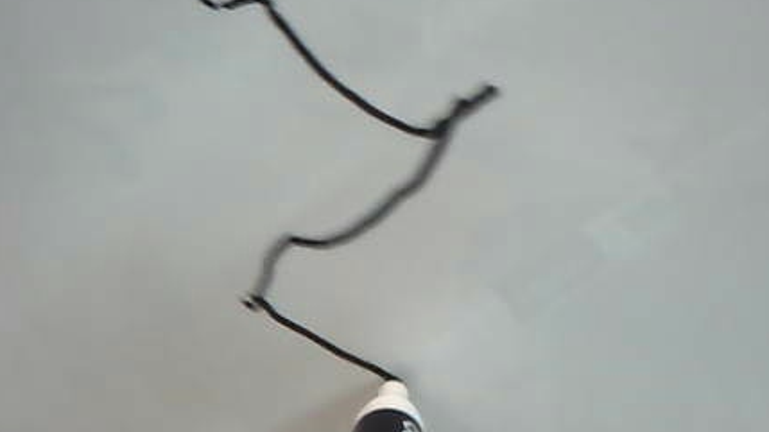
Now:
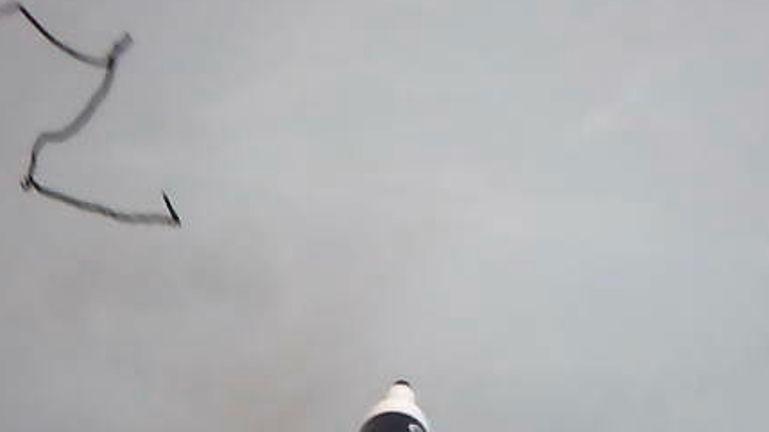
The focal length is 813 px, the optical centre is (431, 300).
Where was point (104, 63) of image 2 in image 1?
[428, 129]
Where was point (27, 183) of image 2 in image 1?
[253, 302]
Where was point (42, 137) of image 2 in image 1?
[288, 240]
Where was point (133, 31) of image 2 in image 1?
[498, 82]
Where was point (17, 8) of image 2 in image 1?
[255, 0]
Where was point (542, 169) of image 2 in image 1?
out of view
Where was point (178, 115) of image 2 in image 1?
[573, 252]
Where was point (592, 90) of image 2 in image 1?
out of view
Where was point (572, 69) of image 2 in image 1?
out of view
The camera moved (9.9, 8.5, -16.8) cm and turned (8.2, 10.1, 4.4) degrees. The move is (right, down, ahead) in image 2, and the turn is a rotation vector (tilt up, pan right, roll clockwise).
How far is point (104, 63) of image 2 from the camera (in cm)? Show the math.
Same point in image 1: (428, 129)
Lens distortion: small
Corrected for the turn = (428, 129) rotated by (-8.2, -10.1, -4.4) degrees = (276, 252)
Shift in y = 252 - 63 = 189 px
Pixels from centre = 252 - 300 = -48 px
Depth = (focal length * move down - pixels from centre * move ahead) / shift = (813 * 8.5 - (-48) * (-16.8)) / 189 = (6910.5 - 806.4) / 189 = 6104.1 / 189 = 32.3 cm
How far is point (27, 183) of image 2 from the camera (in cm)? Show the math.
Same point in image 1: (253, 302)
Lens distortion: small
Corrected for the turn = (253, 302) rotated by (-8.2, -10.1, -4.4) degrees = (97, 443)
Shift in y = 443 - 183 = 260 px
Pixels from centre = 443 - 300 = 143 px
Depth = (focal length * move down - pixels from centre * move ahead) / shift = (813 * 8.5 - 143 * (-16.8)) / 260 = (6910.5 - (-2402.4)) / 260 = 9312.9 / 260 = 35.8 cm
